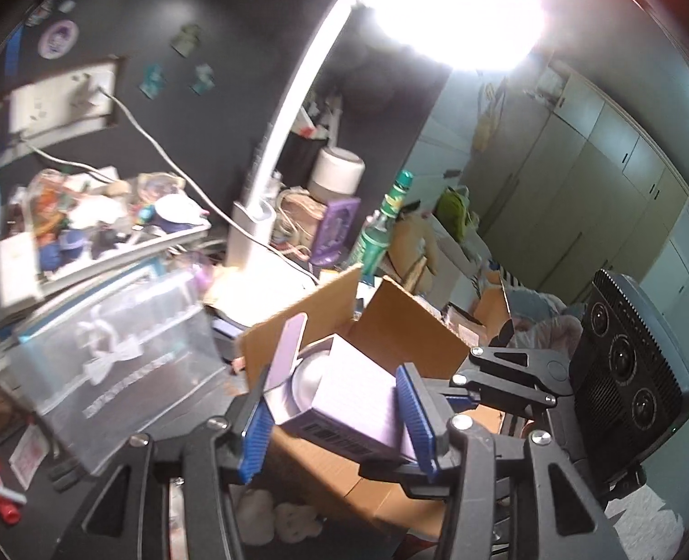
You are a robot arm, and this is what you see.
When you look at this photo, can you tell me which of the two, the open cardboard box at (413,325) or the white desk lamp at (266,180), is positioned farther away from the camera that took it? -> white desk lamp
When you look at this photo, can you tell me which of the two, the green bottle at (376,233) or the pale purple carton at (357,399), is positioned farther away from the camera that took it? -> green bottle
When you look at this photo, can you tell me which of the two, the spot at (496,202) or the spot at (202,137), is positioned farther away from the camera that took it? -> spot at (496,202)
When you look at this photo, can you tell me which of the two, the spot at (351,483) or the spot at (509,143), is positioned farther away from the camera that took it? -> spot at (509,143)
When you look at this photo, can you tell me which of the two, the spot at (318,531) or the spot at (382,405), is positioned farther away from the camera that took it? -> spot at (318,531)
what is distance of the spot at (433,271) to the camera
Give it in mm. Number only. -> 1081
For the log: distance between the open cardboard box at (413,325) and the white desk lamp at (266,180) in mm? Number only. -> 263
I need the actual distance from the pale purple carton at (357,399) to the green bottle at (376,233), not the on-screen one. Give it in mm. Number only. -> 361
